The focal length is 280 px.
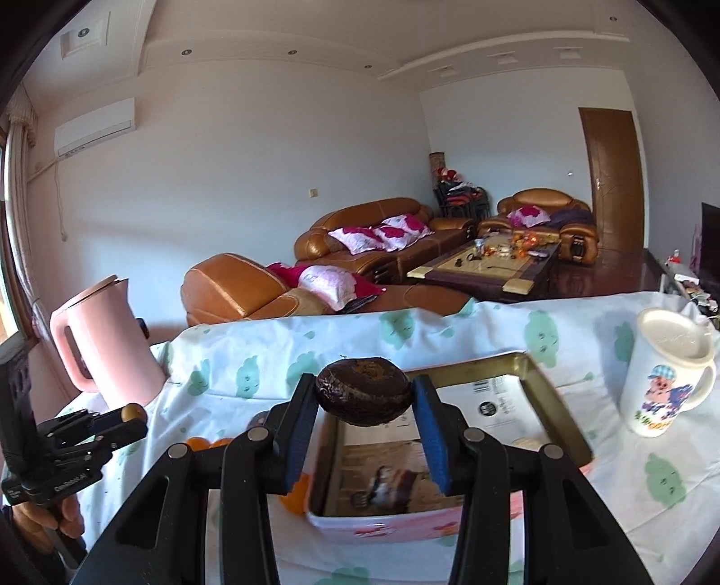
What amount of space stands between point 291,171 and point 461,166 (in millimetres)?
2784

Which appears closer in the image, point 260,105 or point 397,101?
point 260,105

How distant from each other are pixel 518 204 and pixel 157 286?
4.257 m

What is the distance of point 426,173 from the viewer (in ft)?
13.122

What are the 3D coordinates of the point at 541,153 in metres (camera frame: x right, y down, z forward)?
(2.547, -2.238, 2.877)

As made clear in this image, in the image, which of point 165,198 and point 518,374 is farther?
point 165,198

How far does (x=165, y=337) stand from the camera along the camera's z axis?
1.934m

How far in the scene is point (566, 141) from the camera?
2.521 metres

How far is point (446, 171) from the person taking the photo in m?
3.759

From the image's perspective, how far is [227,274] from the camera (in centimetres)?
122.2

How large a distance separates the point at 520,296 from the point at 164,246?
8.364ft

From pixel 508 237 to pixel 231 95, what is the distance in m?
2.975

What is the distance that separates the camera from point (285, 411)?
0.293 feet

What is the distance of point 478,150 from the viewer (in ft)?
11.504

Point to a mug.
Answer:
(665, 373)

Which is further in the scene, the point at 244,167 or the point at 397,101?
the point at 397,101

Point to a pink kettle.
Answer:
(107, 341)

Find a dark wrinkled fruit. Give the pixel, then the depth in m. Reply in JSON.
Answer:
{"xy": [362, 396], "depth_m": 0.102}

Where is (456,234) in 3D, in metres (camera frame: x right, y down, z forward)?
(1.083, -0.878, 3.020)

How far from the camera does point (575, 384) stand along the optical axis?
22.8 centimetres
